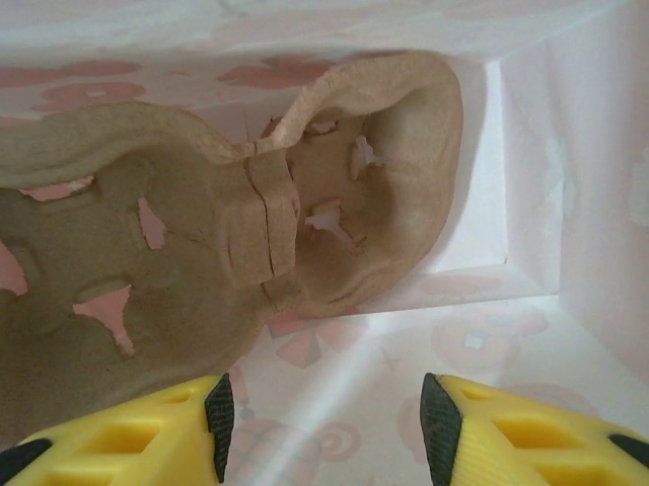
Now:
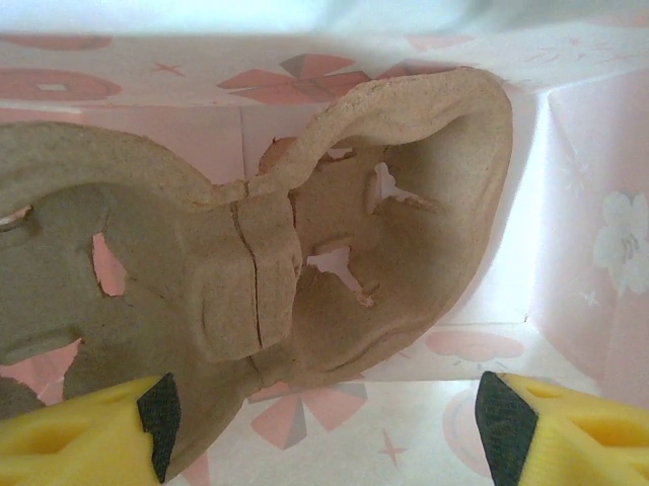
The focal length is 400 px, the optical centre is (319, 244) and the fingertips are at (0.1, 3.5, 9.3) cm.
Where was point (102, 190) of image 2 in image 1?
[144, 162]
